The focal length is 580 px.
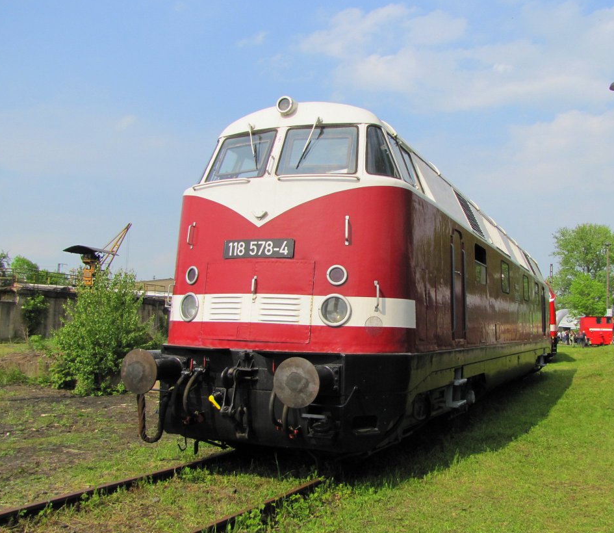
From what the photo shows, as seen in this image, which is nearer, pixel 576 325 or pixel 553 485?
pixel 553 485

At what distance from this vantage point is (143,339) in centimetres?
1347

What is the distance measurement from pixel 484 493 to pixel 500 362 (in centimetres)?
452

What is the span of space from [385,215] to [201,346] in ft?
7.31

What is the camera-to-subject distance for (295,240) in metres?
5.65

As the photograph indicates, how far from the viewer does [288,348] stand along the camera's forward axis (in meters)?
5.41

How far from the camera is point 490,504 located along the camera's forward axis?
16.5 ft

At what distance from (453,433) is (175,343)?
13.3ft

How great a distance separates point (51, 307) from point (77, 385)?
1978 cm

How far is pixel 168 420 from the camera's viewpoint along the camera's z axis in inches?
228

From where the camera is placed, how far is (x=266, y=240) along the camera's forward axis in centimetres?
576

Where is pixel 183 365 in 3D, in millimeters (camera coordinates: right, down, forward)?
(-1206, 967, 5682)

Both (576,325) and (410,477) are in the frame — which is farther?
(576,325)

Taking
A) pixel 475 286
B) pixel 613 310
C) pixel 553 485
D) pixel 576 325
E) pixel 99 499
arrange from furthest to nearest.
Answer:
pixel 576 325, pixel 613 310, pixel 475 286, pixel 553 485, pixel 99 499

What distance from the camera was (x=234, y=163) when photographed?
6.59 m

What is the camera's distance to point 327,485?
17.4ft

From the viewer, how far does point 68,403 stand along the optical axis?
10975mm

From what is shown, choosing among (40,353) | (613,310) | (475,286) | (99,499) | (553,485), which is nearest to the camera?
(99,499)

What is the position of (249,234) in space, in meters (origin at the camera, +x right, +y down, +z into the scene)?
(-0.57, -0.32, 5.86)

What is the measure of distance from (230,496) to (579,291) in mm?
46826

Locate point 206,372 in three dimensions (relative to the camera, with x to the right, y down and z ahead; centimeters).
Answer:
(-96, 102, 557)

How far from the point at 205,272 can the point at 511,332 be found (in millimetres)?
6823
